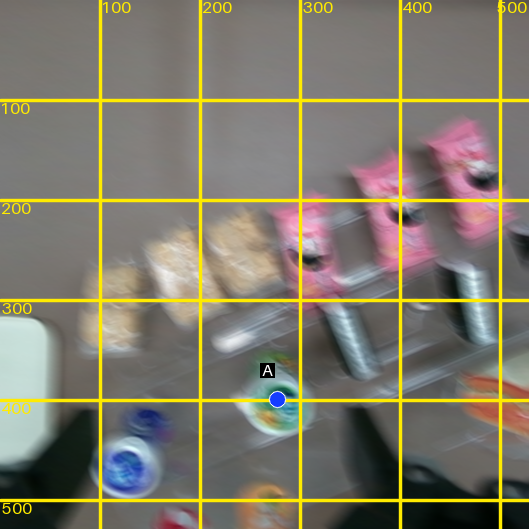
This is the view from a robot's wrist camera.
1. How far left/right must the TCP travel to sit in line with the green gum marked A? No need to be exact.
right by 31 mm
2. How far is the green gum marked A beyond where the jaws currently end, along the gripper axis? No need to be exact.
225 mm
